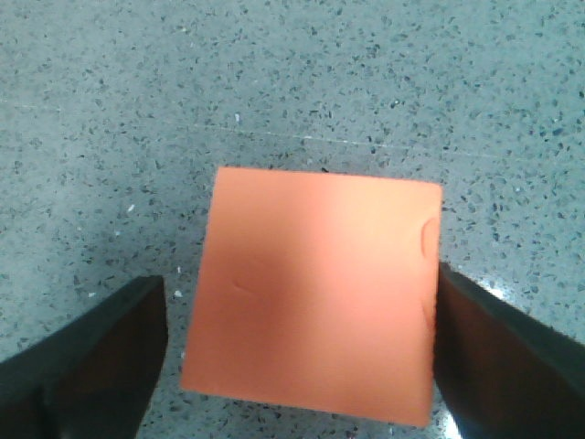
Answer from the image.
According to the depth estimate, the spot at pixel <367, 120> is seven inches from the camera.
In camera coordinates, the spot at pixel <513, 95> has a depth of seven inches.
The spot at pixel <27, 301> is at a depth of seven inches.
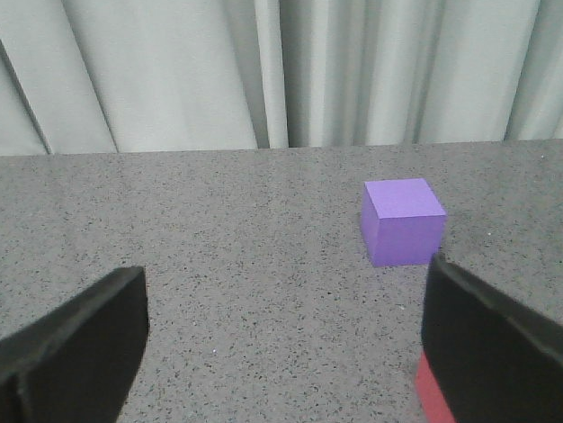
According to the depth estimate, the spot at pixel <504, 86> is twenty-three inches from the camera.
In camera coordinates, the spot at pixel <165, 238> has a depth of eighteen inches.
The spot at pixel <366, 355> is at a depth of fourteen inches.
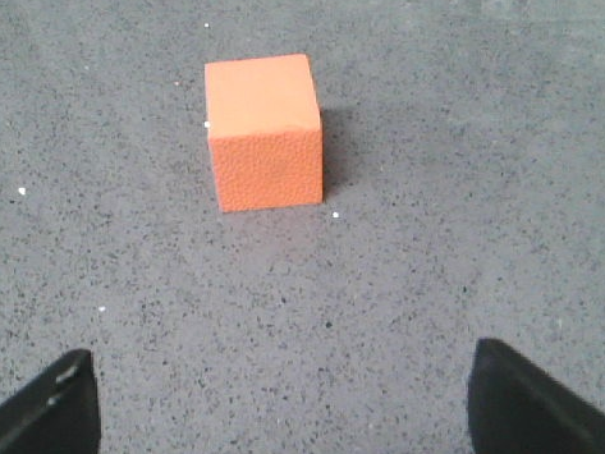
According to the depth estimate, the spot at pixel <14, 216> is fourteen inches from the camera.
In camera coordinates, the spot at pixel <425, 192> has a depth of fifteen inches.
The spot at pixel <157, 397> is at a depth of twelve inches.
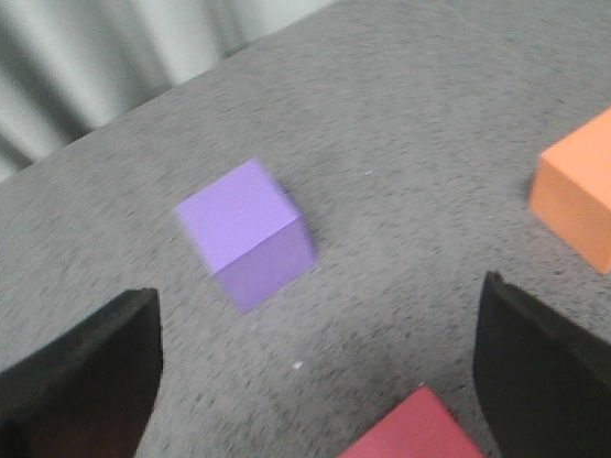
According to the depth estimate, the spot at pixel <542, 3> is eighteen inches from the camera.
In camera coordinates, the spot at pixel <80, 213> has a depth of eighteen inches.
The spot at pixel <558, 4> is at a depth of eighteen inches.
